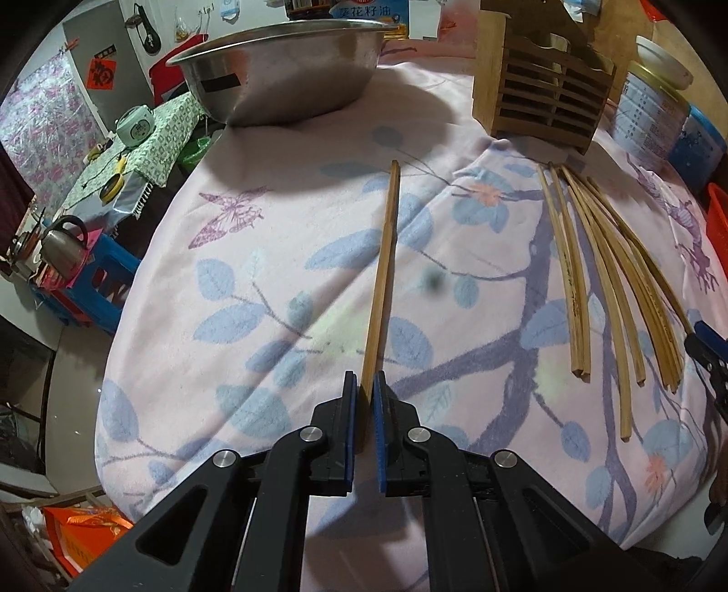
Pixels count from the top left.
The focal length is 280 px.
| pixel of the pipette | Pipette not visible |
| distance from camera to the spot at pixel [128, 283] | 46 inches |
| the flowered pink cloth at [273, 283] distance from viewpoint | 6 inches |
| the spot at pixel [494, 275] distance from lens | 6 inches |
